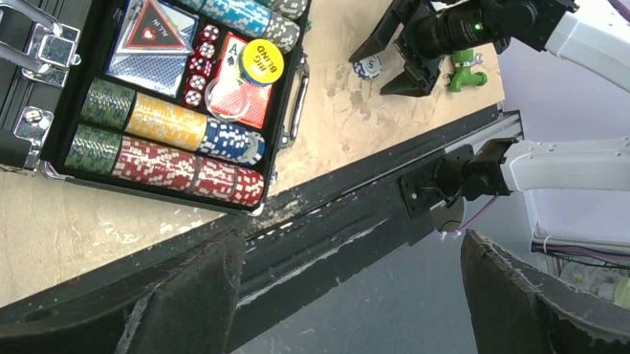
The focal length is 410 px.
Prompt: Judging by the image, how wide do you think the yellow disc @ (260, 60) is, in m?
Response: Approximately 0.049 meters

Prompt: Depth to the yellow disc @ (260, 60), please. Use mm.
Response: Approximately 465 millimeters

